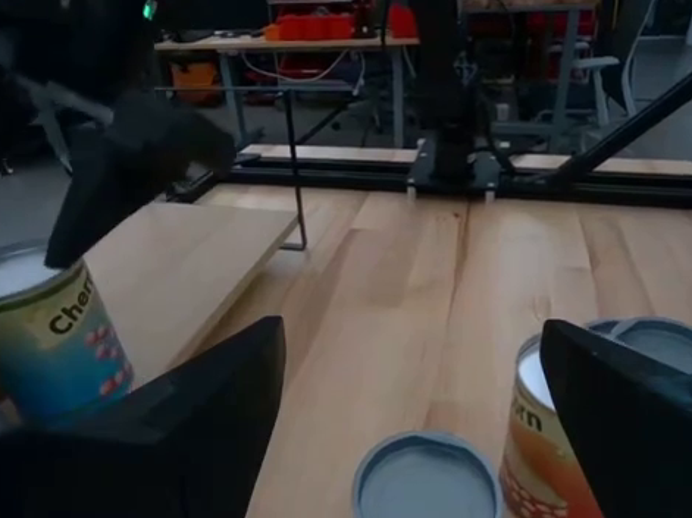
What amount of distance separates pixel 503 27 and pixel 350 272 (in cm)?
314.3

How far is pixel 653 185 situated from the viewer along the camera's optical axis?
24.33 inches

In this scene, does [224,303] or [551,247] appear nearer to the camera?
[224,303]

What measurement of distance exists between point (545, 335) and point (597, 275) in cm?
42.8

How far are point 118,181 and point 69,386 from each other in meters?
0.13

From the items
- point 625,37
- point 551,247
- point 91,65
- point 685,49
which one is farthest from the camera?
point 685,49

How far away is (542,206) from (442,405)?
1.250 ft

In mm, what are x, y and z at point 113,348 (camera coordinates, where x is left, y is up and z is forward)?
(149, -58, 316)

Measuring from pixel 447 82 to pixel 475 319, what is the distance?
0.994 ft

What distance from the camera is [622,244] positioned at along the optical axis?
0.53 m

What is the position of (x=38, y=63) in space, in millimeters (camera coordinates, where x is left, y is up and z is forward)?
(146, 93, 237)

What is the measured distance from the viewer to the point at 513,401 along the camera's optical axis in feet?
0.82

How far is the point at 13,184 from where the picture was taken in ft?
11.24

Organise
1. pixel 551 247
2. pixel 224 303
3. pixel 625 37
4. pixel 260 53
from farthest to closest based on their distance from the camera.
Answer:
pixel 260 53, pixel 625 37, pixel 551 247, pixel 224 303

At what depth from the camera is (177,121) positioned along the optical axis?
8.29 inches

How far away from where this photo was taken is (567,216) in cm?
59.3

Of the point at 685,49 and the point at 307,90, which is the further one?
the point at 685,49

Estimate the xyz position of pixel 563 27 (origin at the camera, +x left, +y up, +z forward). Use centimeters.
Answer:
(-134.1, 143.2, 283.5)

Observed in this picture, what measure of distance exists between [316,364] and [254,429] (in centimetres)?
31.6

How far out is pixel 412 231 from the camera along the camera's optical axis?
0.59 meters

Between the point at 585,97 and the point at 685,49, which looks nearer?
the point at 585,97

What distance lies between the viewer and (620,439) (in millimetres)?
76

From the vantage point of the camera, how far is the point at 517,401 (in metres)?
0.24
